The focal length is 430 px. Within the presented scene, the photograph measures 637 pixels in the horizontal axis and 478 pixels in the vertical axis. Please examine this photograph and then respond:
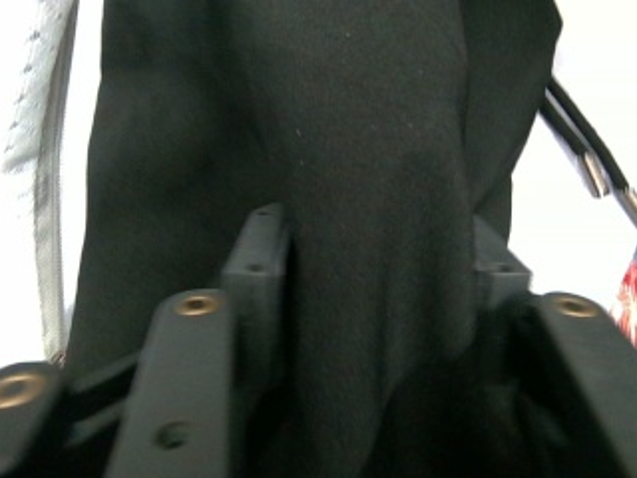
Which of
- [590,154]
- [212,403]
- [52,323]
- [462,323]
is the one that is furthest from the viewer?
[590,154]

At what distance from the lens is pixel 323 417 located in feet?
0.252

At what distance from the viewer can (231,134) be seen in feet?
0.441

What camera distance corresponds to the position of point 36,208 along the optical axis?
0.134 m

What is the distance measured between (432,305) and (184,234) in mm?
79

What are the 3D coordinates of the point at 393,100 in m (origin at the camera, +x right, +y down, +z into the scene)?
(0.014, -0.026, 0.082)

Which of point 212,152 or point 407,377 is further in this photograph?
point 212,152

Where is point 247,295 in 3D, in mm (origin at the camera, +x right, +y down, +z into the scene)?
(-13, 10, 79)

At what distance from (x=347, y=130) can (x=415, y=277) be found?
1.19 inches

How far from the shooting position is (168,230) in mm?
126

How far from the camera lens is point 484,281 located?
3.07 inches

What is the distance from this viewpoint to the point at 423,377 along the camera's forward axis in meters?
0.077

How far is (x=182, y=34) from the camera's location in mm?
133

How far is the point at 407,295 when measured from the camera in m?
0.079

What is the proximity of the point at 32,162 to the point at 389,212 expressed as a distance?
0.122 meters

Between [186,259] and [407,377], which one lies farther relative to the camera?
[186,259]

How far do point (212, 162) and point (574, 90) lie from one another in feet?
0.559
